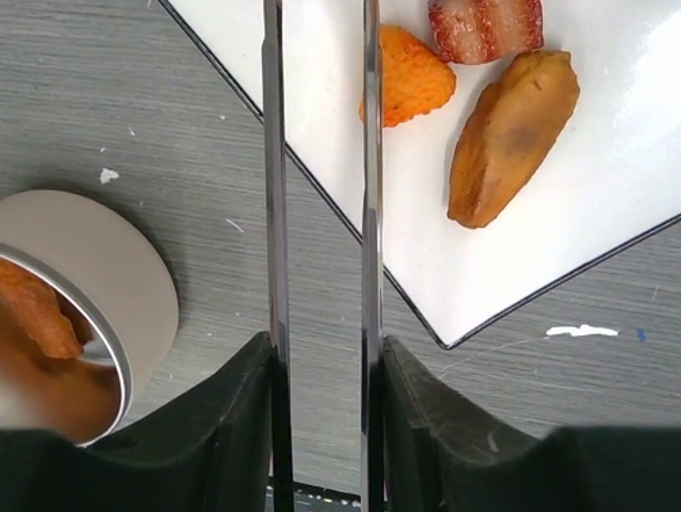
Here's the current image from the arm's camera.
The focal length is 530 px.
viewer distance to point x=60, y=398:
28 centimeters
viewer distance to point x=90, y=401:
28 centimeters
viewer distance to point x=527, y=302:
22 centimeters
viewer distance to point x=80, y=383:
29 centimeters
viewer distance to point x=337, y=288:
26 centimeters
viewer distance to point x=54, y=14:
22 centimeters
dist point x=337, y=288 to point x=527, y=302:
9 centimeters
